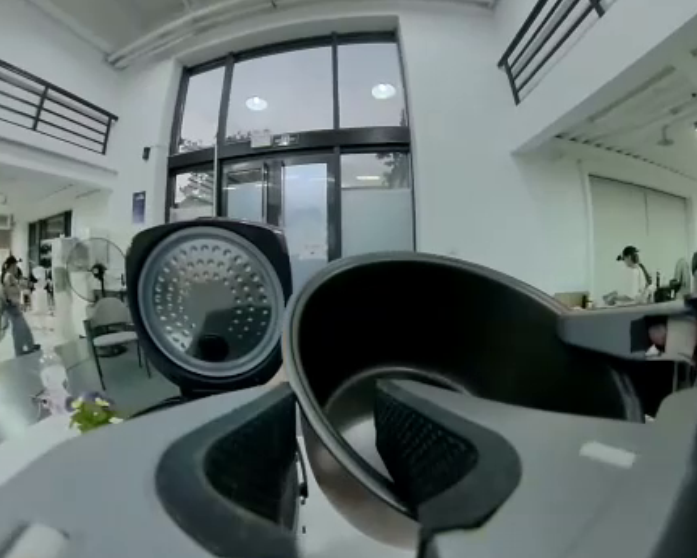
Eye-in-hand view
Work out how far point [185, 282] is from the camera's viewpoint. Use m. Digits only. 0.32
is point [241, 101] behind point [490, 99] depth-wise yep
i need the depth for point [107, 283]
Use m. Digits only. 2.57
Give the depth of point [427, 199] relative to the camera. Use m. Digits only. 2.52
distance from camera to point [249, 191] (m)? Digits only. 2.91
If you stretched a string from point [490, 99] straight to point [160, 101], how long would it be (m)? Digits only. 4.62
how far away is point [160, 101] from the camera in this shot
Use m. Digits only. 2.54
